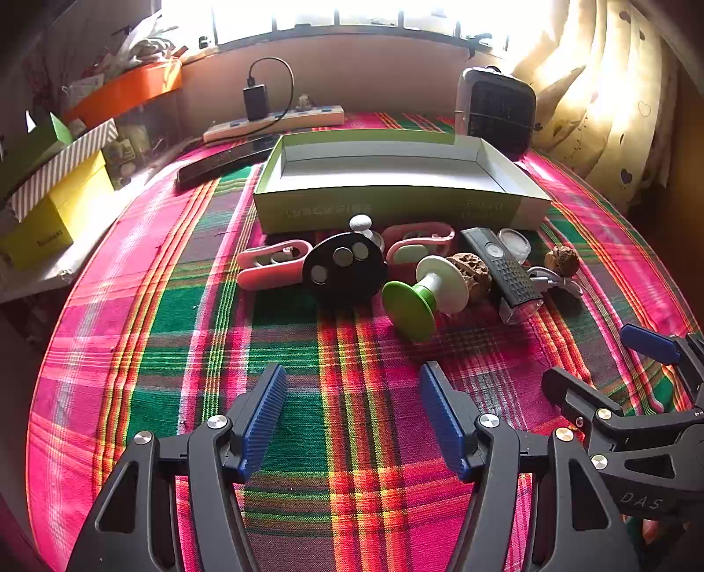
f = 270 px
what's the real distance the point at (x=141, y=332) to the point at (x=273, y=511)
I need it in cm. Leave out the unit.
13.7
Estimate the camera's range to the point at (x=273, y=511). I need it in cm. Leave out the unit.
8.3
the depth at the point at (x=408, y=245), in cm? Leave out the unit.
15.9
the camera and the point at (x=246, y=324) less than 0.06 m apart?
no
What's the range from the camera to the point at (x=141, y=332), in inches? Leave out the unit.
5.5
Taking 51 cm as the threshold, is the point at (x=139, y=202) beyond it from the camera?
no
